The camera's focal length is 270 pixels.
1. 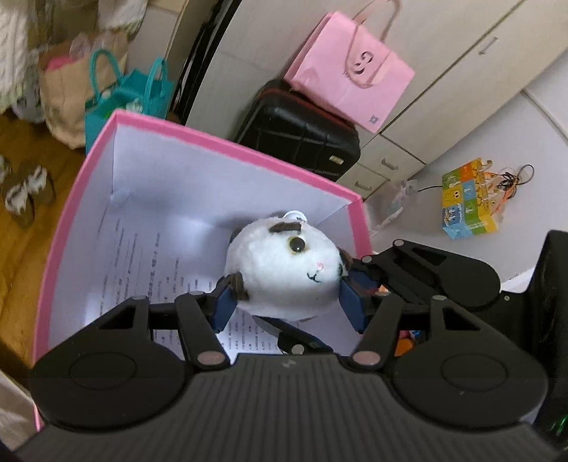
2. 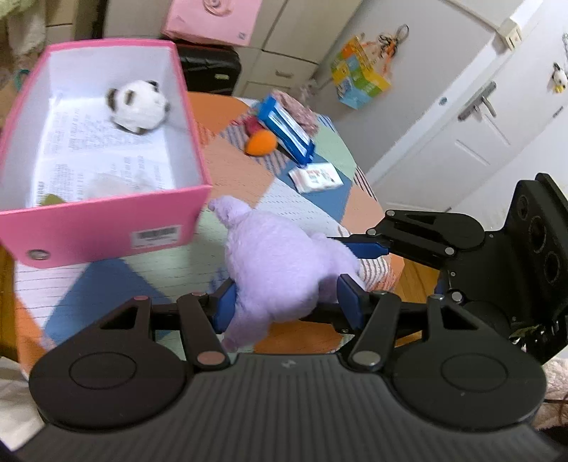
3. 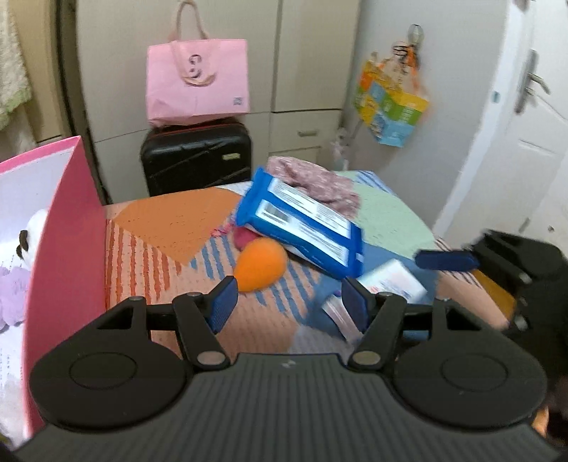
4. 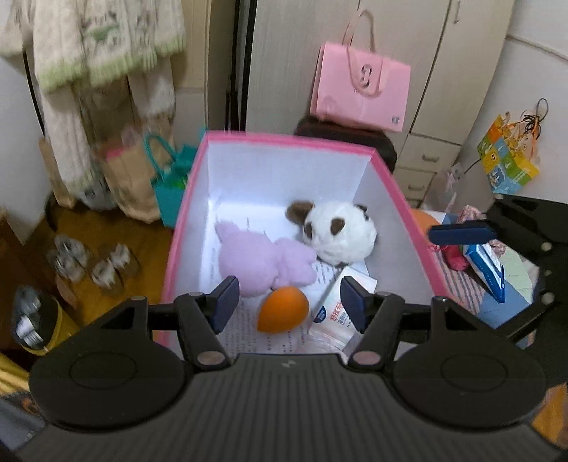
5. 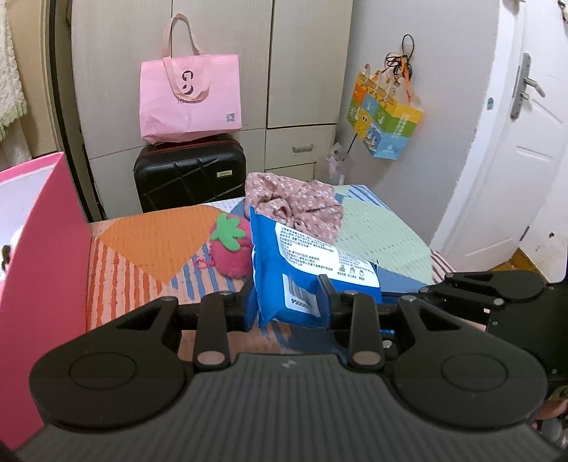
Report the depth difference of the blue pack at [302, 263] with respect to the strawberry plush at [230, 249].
My estimate is -5.3 centimeters.
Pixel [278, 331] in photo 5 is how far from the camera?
19.5 centimeters.
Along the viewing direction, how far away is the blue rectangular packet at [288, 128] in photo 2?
It's 42.1 centimeters away.
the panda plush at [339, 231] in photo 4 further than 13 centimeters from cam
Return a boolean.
true
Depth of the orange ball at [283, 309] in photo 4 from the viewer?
Roughly 22.6 centimeters.
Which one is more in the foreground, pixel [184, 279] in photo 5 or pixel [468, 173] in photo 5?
It's pixel [184, 279] in photo 5.
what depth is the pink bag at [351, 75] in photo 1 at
64.1 centimeters or so.
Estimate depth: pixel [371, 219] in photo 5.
Looks like 32.5 centimeters.
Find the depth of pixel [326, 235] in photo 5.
Approximately 27.1 centimeters.
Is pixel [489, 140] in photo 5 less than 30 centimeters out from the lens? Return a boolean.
false
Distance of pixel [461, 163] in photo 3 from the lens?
It's about 61.3 centimeters away.
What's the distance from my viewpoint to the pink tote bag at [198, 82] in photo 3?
The depth is 67.3 centimeters.
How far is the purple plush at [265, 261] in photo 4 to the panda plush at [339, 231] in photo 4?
Just about 7.9 centimeters.
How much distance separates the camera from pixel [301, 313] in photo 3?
About 20.8 centimeters from the camera.
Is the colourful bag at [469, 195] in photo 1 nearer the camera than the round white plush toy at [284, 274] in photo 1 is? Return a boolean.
false
